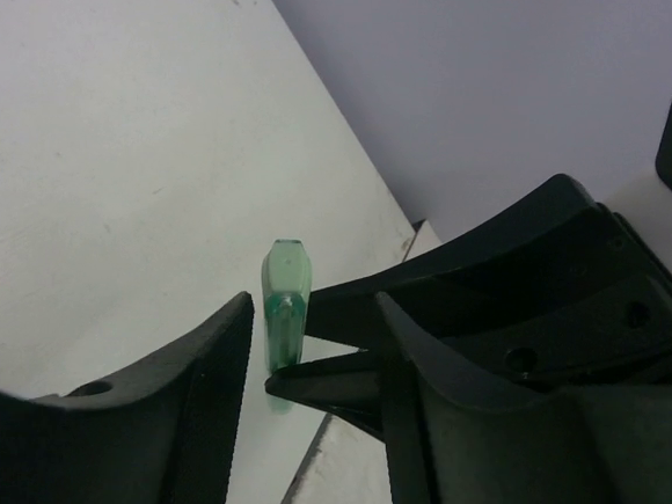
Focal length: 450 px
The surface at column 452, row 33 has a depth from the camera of sixty-three centimetres.
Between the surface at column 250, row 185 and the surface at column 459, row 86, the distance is thirty-seven centimetres.
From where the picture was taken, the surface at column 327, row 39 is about seventy centimetres away.
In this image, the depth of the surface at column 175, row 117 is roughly forty-four centimetres.
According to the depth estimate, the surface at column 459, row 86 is sixty-seven centimetres from the camera.
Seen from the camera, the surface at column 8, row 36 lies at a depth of thirty-three centimetres.
